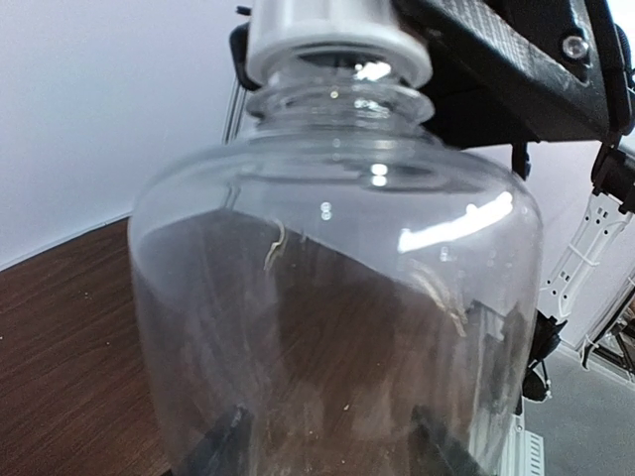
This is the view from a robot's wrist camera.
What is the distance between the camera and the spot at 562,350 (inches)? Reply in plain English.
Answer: The depth is 23.7 in.
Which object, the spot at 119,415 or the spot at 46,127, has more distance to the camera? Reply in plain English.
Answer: The spot at 46,127 is deeper.
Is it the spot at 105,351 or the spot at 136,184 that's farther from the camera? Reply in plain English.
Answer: The spot at 136,184 lies farther out.
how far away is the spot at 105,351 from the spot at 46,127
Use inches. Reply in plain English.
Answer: My estimate is 13.7 in.
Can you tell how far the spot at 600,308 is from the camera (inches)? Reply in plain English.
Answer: Roughly 22.4 in from the viewpoint.
